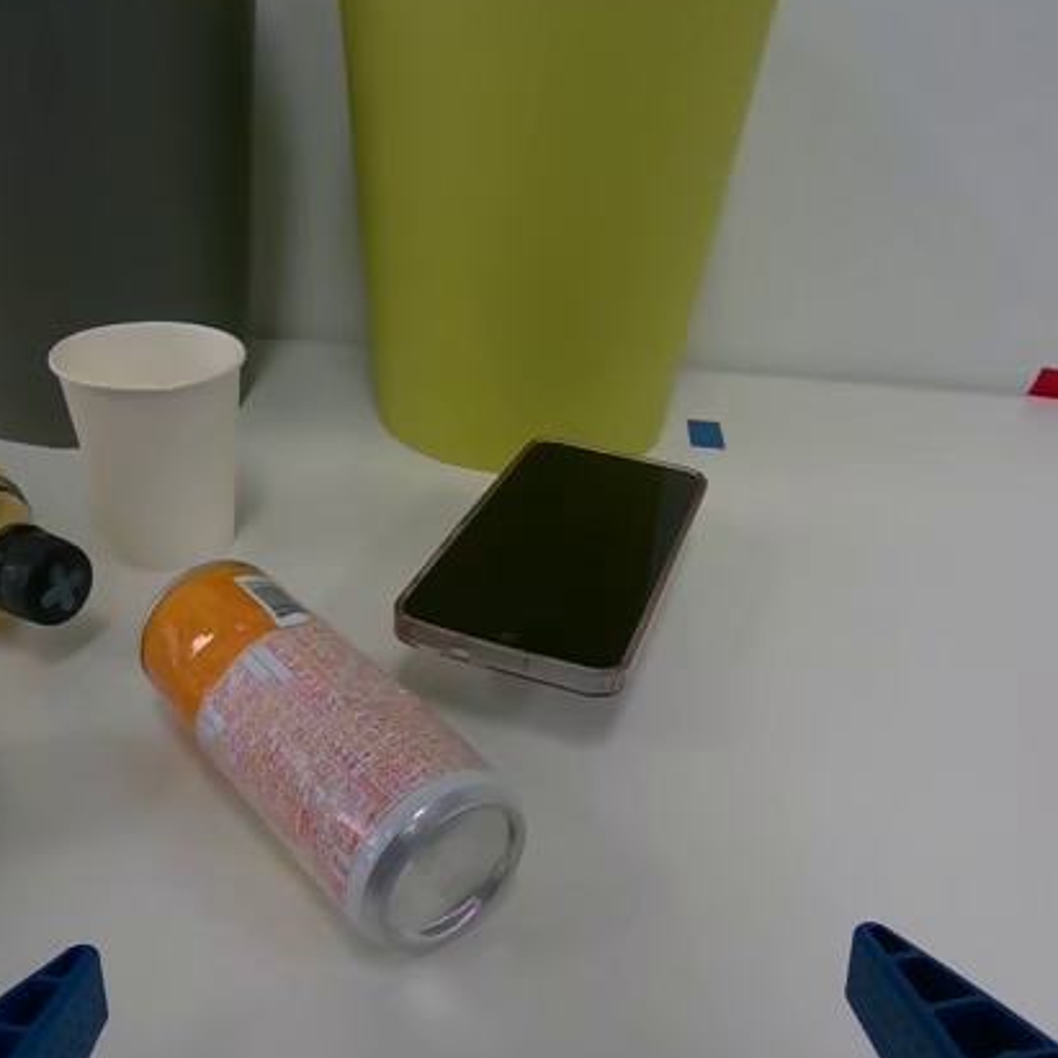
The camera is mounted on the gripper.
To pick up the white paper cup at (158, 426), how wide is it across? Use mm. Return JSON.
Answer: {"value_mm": 58}
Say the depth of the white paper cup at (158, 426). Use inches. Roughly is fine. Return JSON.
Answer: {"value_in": 15}
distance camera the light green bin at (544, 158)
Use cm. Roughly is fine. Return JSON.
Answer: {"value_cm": 41}
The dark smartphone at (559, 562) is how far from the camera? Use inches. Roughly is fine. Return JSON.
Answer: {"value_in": 14}
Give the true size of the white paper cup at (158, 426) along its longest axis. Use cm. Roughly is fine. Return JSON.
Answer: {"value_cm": 10}
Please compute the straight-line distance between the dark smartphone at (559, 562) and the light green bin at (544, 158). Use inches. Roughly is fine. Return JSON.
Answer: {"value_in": 7}
